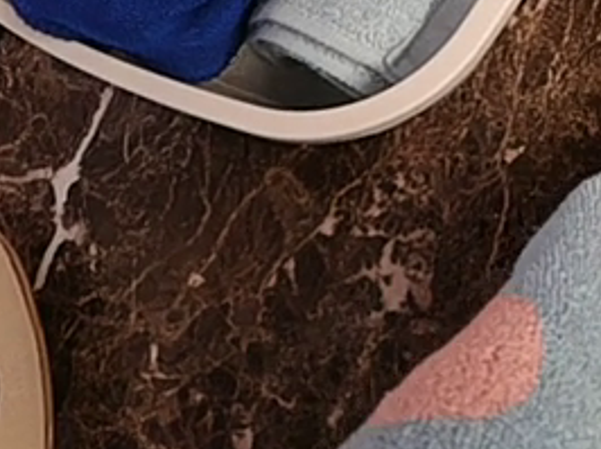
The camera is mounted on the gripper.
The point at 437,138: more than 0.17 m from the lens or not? yes
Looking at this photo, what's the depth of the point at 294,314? 30.1 cm
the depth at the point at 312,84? 26.7 cm
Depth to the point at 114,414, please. 32.3 cm
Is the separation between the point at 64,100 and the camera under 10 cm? no
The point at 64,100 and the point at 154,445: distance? 16.7 cm
